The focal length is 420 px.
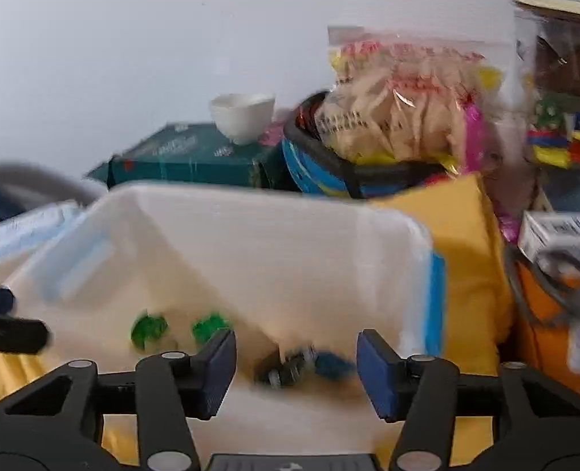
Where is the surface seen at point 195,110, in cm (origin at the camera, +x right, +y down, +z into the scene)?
(-17.4, -22.9, 74.4)

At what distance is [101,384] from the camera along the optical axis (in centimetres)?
8.3

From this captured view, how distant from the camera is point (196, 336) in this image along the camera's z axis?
0.369 metres

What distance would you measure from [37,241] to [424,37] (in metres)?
0.581

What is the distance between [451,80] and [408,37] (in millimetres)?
147

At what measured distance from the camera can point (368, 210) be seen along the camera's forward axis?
298 mm

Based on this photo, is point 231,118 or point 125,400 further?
point 231,118

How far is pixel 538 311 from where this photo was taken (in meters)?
0.311

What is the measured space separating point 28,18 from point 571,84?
0.986 m

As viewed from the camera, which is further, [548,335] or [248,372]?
[248,372]

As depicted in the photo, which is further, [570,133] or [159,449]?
[570,133]

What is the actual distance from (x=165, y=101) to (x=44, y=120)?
0.346 m

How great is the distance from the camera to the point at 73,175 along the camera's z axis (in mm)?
901

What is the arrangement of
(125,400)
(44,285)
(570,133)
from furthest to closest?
(570,133), (44,285), (125,400)

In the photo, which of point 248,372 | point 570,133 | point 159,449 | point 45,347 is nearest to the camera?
point 159,449

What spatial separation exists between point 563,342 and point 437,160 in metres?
0.300

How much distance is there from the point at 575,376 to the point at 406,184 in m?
0.332

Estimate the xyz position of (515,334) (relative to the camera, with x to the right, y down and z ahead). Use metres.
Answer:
(0.210, 0.092, 0.351)

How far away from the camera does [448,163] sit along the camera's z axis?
1.606 feet

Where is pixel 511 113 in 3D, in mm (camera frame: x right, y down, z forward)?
(322, -179, 544)

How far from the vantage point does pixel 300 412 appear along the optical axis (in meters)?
0.167

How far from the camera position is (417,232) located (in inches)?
10.73

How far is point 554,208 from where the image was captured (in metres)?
0.467
